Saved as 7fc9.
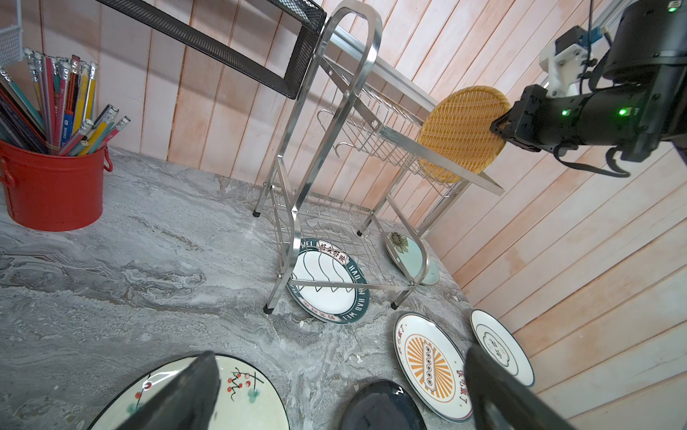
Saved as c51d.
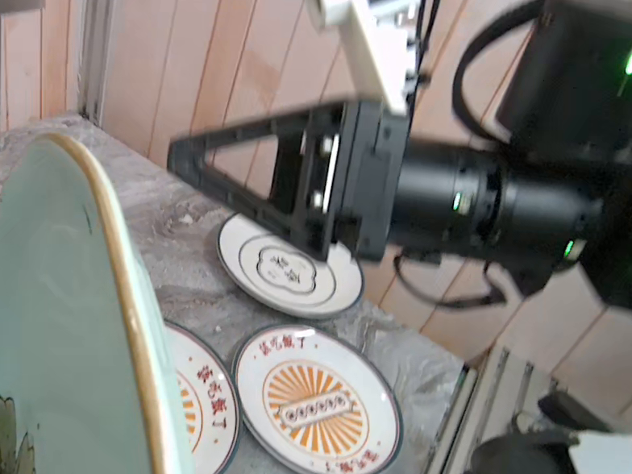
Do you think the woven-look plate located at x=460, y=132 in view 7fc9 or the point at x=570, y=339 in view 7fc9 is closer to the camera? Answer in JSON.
{"answer": "woven-look plate located at x=460, y=132 in view 7fc9"}
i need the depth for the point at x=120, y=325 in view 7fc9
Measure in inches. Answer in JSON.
{"answer_in": 12}
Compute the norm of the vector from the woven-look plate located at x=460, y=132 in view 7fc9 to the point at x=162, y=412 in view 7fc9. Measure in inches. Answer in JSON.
{"answer_in": 21}
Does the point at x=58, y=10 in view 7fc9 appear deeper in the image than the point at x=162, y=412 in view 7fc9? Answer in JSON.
{"answer": true}
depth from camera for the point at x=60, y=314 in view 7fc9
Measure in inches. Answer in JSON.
{"answer_in": 11}
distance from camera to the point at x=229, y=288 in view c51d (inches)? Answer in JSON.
{"answer_in": 26}
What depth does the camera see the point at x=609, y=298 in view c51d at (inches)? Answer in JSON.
{"answer_in": 12}
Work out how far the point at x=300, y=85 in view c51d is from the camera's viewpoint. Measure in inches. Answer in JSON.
{"answer_in": 30}
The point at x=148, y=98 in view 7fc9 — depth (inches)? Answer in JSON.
{"answer_in": 19}
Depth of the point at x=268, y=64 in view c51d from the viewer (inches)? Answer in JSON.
{"answer_in": 31}
